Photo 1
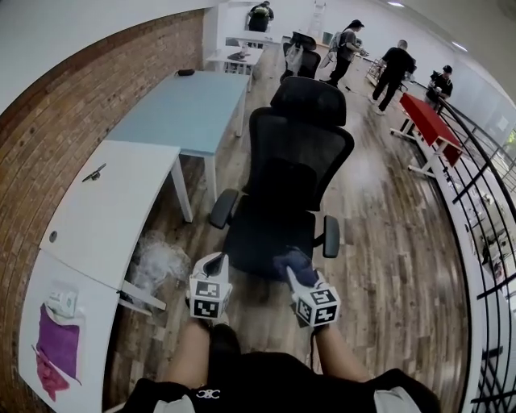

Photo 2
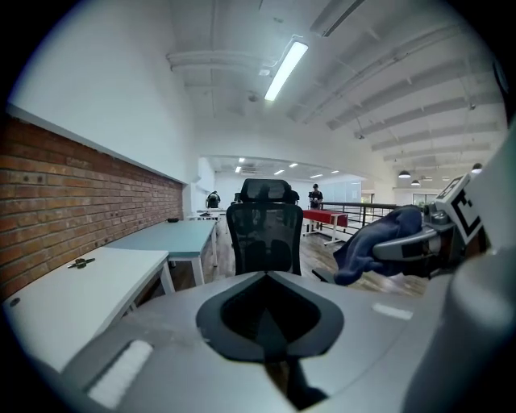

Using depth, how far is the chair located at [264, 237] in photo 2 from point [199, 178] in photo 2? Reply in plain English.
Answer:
Best guess: 254 cm.
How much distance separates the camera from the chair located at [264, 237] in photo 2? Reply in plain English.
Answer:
79 cm from the camera.
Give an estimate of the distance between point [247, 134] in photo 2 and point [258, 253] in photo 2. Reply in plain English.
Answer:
Best guess: 294 cm.
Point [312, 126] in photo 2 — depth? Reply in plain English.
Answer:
I'd estimate 315 cm.
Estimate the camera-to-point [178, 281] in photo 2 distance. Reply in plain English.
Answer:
About 131 cm from the camera.
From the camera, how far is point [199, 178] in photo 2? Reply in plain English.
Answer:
Close to 261 cm.
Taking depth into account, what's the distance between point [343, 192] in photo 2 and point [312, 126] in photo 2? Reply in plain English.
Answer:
They're about 287 cm apart.
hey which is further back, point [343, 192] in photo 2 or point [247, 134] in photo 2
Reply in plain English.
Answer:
Probably point [343, 192] in photo 2.
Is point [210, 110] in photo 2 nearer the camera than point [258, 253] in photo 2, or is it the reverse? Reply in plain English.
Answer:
Point [258, 253] in photo 2, I think.
